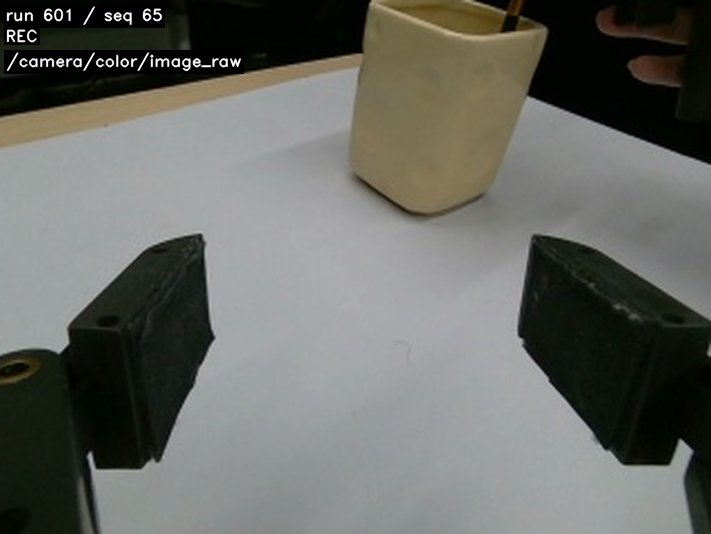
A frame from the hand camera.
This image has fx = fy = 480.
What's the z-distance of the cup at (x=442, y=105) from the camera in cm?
I'd estimate 25.9cm.
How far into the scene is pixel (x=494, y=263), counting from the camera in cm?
Roughly 28.6cm.
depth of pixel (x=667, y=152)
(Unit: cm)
Roughly 45.0cm from the viewpoint.
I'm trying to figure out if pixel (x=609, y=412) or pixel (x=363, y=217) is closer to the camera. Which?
It looks like pixel (x=609, y=412) is nearer.
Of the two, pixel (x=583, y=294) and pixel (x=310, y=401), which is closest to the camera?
That's pixel (x=583, y=294).
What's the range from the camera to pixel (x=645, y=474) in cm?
About 19.3cm from the camera.
